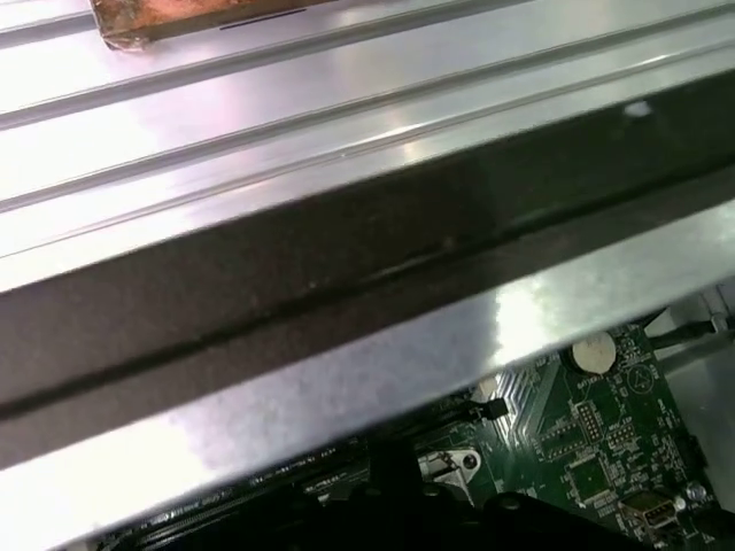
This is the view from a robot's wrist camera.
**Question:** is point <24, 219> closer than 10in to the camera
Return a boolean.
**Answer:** True

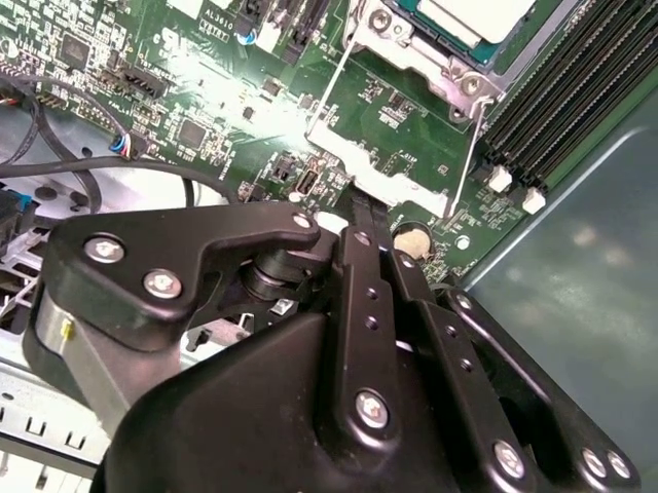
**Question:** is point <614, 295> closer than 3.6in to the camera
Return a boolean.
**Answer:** False

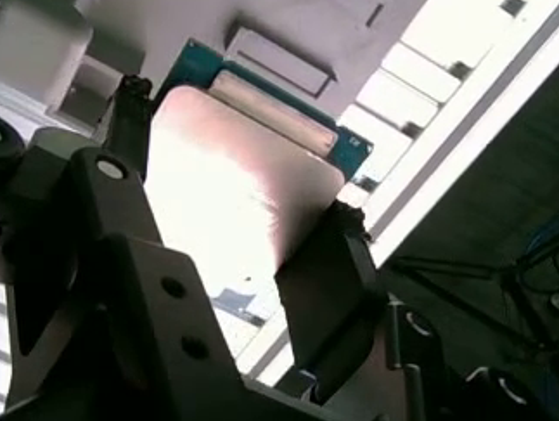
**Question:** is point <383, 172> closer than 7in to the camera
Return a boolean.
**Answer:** False

